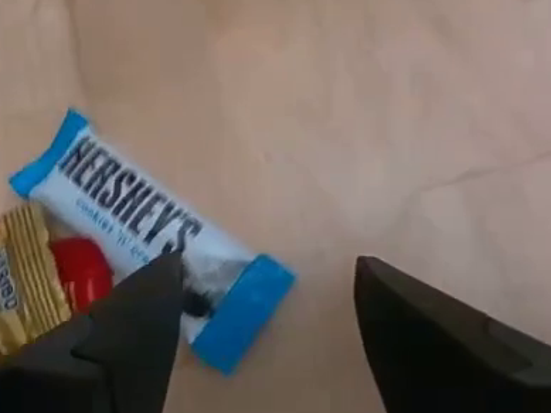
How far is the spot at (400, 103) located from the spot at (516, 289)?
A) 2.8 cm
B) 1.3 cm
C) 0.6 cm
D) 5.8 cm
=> D
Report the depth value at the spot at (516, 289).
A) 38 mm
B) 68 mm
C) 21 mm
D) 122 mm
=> D
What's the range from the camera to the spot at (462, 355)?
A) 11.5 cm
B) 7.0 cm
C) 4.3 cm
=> B
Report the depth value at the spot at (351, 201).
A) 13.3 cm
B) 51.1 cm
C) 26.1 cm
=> A
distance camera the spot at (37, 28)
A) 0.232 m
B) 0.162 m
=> B
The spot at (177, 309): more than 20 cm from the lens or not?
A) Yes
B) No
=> B
